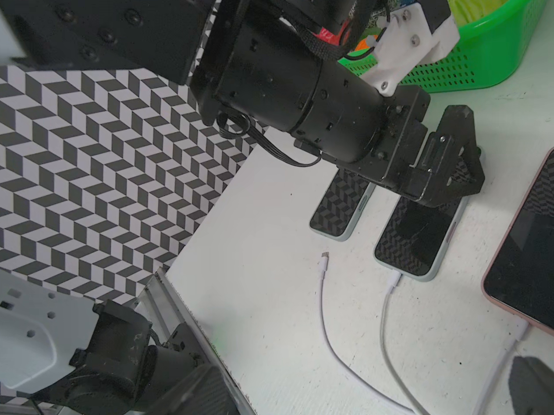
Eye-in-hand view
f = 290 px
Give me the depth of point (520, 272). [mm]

195 millimeters

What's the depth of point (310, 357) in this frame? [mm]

304 millimeters

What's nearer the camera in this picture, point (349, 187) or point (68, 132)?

point (349, 187)

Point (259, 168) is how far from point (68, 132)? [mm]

303 millimeters

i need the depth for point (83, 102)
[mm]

544 millimeters

